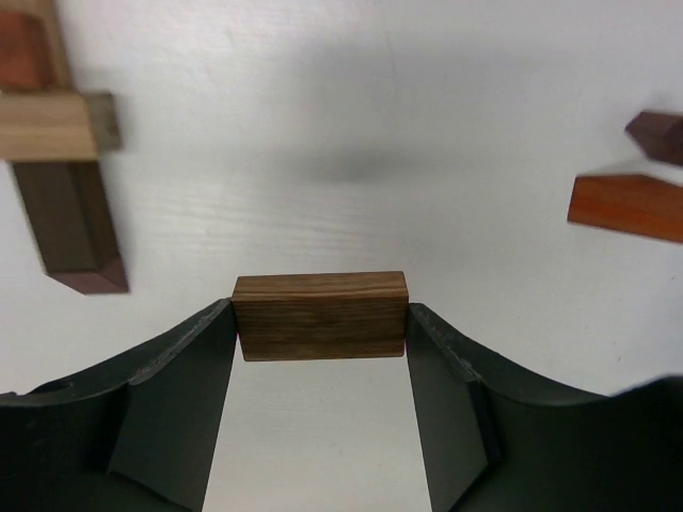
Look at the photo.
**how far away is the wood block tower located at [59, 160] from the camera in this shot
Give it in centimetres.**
19 centimetres.

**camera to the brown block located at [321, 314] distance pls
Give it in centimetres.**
14 centimetres.

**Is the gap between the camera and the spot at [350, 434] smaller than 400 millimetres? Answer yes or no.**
Yes.

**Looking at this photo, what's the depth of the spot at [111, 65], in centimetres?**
20 centimetres.

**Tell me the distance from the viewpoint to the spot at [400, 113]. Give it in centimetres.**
22 centimetres.

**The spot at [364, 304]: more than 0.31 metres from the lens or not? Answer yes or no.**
No.

